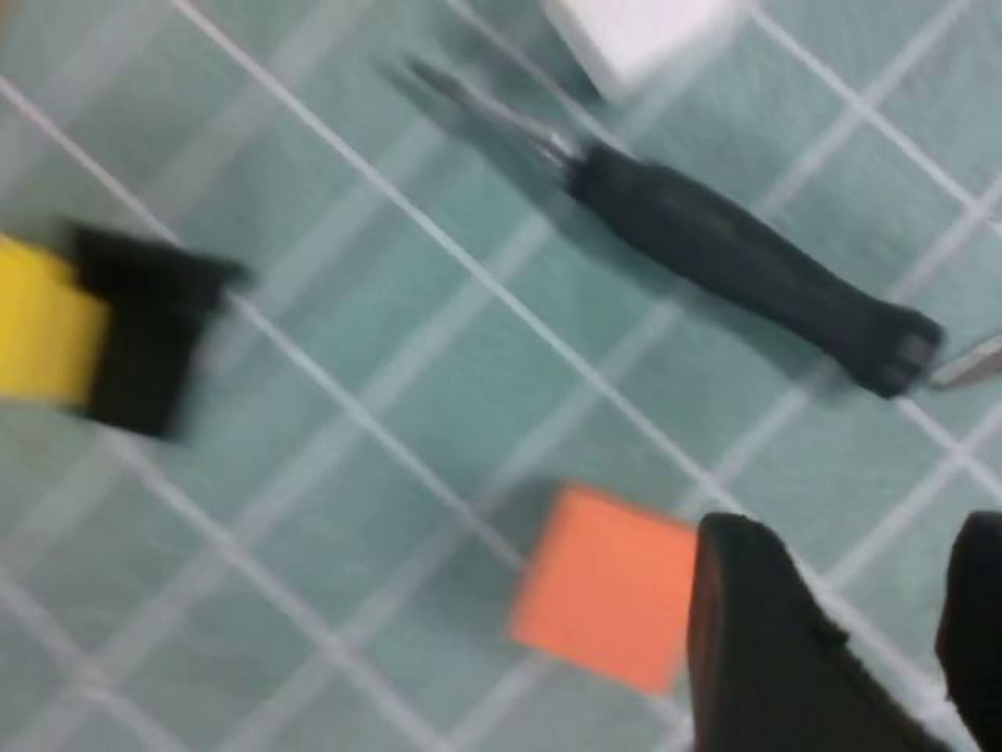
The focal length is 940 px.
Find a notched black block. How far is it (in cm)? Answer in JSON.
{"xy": [149, 331], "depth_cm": 26.0}
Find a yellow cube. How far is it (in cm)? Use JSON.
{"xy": [38, 337], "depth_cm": 24.9}
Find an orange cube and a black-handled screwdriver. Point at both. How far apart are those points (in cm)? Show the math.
Orange cube: at (605, 589), depth ≈ 22.8 cm
Black-handled screwdriver: at (752, 273), depth ≈ 23.6 cm
Difference in the image plane ≈ 8.6 cm
Depth difference = 23.6 - 22.8 = 0.8 cm
Total distance = √(difference in the image plane² + depth difference²) = √(8.6² + 0.8²) = 8.6 cm
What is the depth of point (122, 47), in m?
0.28
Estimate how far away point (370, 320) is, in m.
0.27
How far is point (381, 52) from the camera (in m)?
0.27
